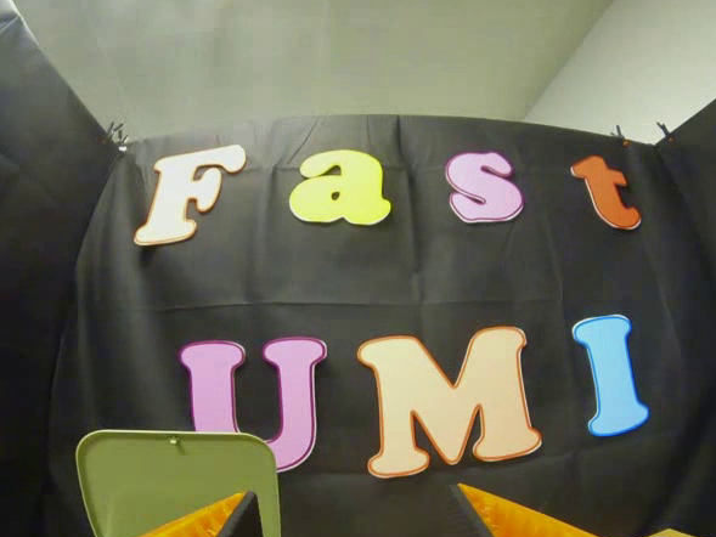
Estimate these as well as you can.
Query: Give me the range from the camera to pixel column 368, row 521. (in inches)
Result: ~22.1 inches.
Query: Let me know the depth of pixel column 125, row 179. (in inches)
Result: ~35.0 inches.
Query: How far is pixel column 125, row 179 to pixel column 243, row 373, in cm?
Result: ~68.1 centimetres.
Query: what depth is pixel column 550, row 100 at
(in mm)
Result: ~1763 millimetres.
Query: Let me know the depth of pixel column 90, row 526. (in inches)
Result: ~19.4 inches.
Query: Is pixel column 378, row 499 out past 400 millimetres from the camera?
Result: Yes.
